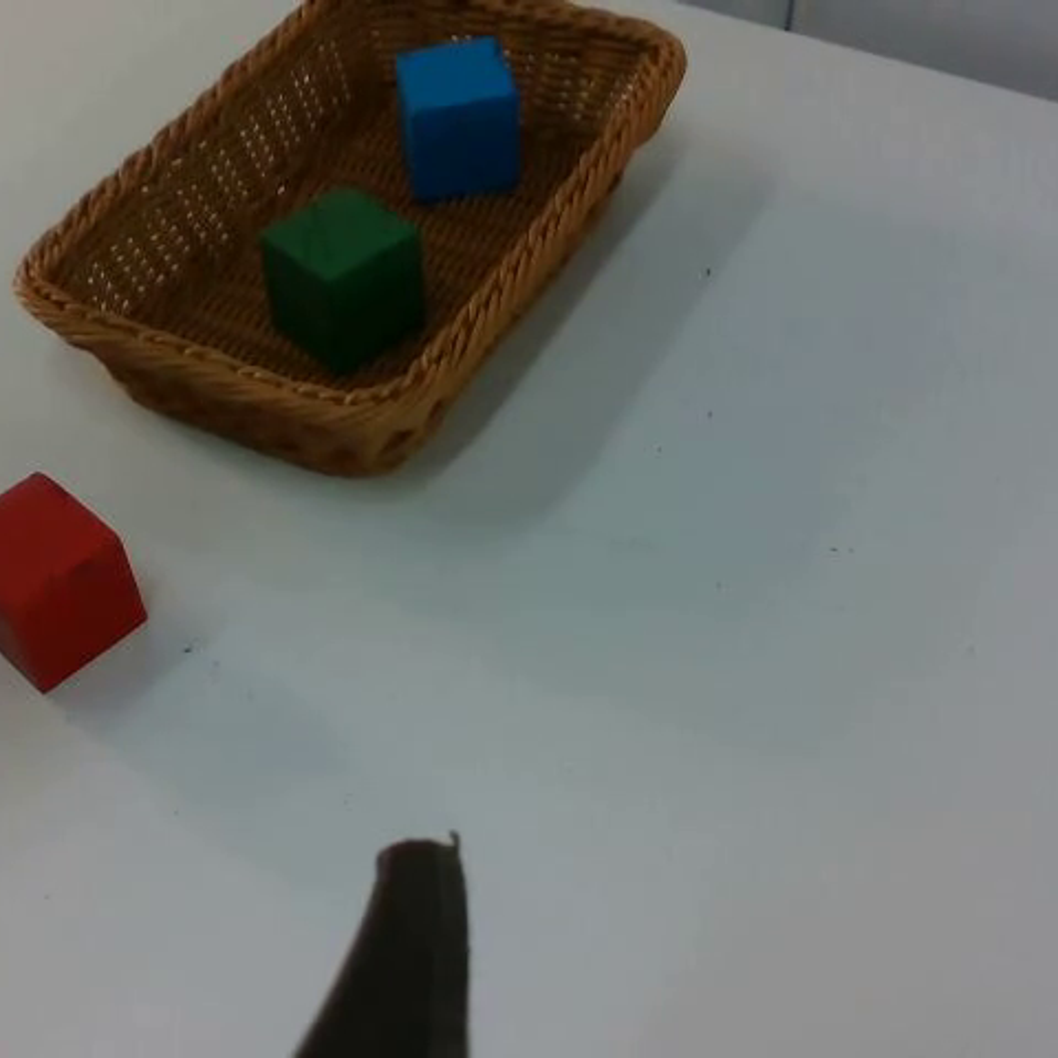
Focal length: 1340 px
[request] Is the blue cube located at x=457, y=89 narrow enough for a 0.09 m grip?
(A) No
(B) Yes
[reply] B
[request] On the screen, which way vertically is the blue cube located at x=457, y=89 from the basket located at x=148, y=276? Up or down?
(A) up
(B) down
[reply] A
[request] Using the blue cube located at x=457, y=89 as the anchor, say whether the basket located at x=148, y=276 is right or left of it in the image.
(A) left
(B) right
[reply] A
[request] which direction does the green cube located at x=344, y=276 need to be dragged to reach the basket located at x=148, y=276, right or left?
(A) right
(B) left
[reply] B
[request] In the image, to move the green cube located at x=344, y=276 to the blue cube located at x=457, y=89, is the direction down or up?
(A) up
(B) down
[reply] A
